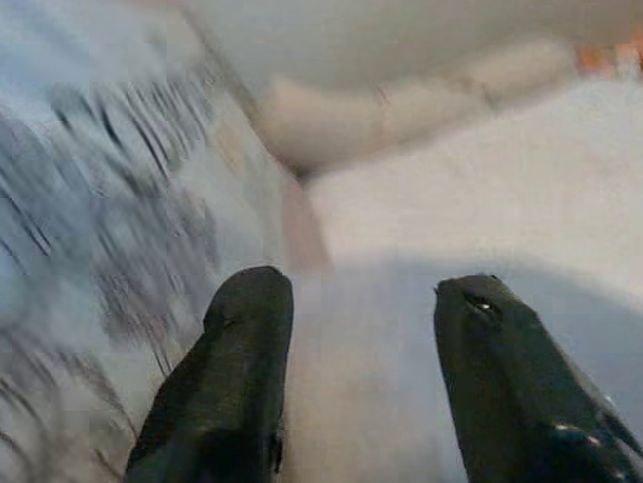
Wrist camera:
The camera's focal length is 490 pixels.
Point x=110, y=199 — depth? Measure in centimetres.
about 21.0 cm
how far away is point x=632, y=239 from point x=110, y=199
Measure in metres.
about 0.511 m
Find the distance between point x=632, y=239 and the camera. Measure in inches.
about 20.1 in
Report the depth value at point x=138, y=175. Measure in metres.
about 0.252 m
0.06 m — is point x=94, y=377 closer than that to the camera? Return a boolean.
false
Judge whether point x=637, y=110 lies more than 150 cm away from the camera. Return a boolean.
false
